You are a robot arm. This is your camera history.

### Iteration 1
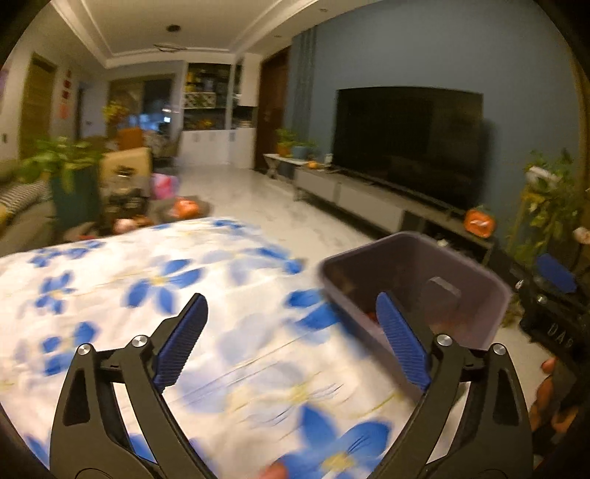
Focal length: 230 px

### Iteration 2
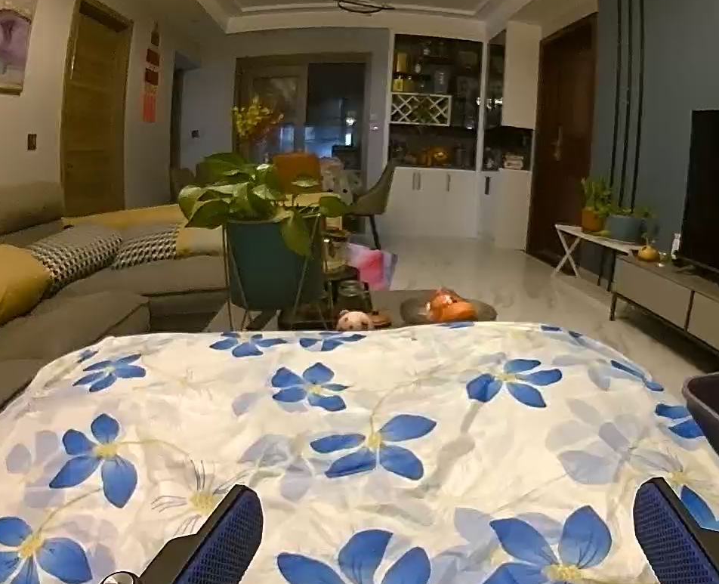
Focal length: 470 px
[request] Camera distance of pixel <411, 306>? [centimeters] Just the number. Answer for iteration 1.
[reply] 37.6
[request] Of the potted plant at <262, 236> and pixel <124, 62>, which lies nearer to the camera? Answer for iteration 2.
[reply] potted plant at <262, 236>
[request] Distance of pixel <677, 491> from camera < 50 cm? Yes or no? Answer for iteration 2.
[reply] yes
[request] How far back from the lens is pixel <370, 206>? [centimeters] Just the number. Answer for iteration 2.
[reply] 374.1
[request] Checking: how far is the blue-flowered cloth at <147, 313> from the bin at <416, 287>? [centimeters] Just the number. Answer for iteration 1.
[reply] 41.8
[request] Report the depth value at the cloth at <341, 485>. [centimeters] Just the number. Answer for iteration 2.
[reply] 27.5
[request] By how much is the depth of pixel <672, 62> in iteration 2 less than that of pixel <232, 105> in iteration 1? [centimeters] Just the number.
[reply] 194.6
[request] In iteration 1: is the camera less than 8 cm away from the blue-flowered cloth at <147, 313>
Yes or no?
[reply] no
